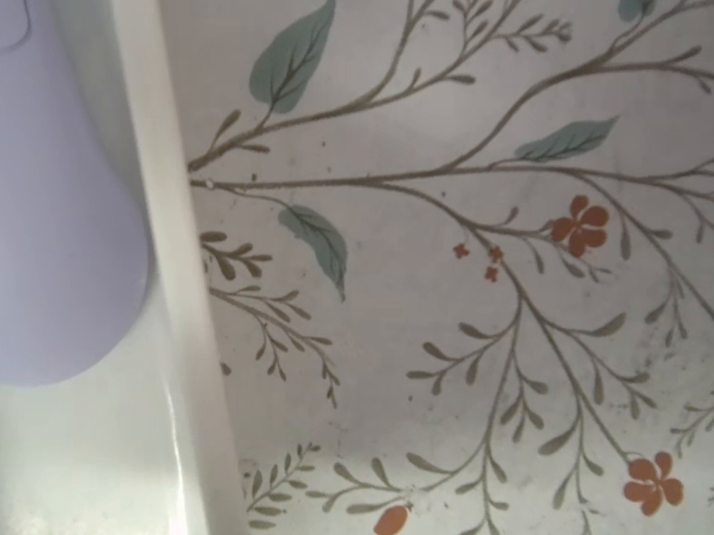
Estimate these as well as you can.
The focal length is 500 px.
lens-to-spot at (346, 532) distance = 14.1cm
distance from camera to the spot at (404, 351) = 14.4cm
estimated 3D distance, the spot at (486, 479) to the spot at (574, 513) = 3.0cm
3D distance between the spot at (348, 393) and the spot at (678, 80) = 12.2cm
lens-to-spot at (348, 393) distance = 14.0cm
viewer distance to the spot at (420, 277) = 14.5cm
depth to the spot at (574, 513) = 16.0cm
